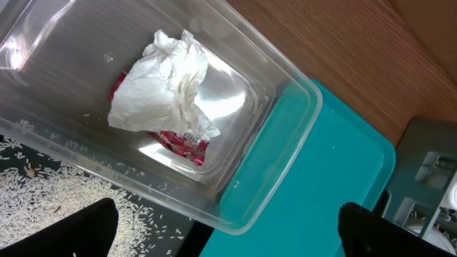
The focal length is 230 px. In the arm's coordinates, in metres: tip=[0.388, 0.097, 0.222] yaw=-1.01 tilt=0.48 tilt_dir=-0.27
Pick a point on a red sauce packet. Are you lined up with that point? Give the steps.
Red sauce packet: at (186, 145)
Going straight down, the gripper lands at: (172, 137)
Gap right in the picture ≈ 0.017 m
Gap up in the picture ≈ -0.012 m
Picture right, in the arm's axes = (cos(yaw), sin(yaw)) = (cos(-1.01), sin(-1.01)) = (0.532, -0.847)
Picture up, in the arm's axes = (-sin(yaw), cos(yaw)) = (0.847, 0.532)
Move = gap right × picture right + gap up × picture up = 0.017 × (0.532, -0.847) + (-0.012) × (0.847, 0.532) = (-0.001, -0.021) m
New position = tip + move = (0.388, 0.097) + (-0.001, -0.021) = (0.387, 0.076) m
Distance to move = √((-0.001)² + (-0.021)²) = 0.021 m
Lined up (within 0.02 m)? 0.021 ≥ 0.02, so no
